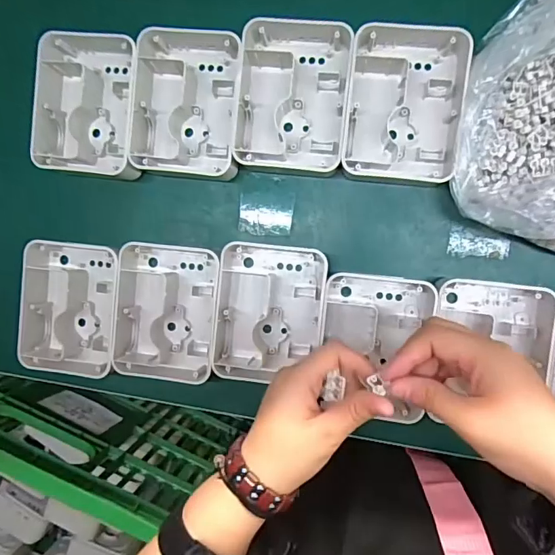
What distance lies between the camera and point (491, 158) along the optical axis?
0.39 m

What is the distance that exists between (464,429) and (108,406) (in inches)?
18.77

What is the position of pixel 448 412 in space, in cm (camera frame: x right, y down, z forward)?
(9.6, 7.6, 26.0)

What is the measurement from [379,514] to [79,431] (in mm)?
344

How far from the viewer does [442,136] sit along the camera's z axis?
0.42m

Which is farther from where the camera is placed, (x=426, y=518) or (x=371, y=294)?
(x=371, y=294)

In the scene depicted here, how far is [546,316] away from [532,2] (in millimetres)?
271

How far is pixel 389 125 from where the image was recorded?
425mm

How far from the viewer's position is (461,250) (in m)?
0.43

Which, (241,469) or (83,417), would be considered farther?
(83,417)

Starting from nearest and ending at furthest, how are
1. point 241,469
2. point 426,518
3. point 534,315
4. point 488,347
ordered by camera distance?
point 488,347
point 241,469
point 426,518
point 534,315

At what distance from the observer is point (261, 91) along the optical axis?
0.44m

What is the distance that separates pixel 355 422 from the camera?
0.925 feet

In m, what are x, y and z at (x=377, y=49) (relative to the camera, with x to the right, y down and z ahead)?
(0.092, -0.208, 0.423)

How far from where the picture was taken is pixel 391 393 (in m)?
0.28

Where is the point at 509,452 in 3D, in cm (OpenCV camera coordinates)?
(12.0, 9.1, 23.9)

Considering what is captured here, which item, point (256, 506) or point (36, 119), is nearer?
point (256, 506)

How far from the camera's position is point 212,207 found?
18.41 inches

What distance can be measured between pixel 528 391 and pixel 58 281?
0.45m

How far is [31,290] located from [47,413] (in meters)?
0.17

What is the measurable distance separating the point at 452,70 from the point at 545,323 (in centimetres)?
24.1

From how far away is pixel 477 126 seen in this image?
1.255 feet

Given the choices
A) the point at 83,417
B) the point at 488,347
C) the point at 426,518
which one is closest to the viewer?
the point at 488,347
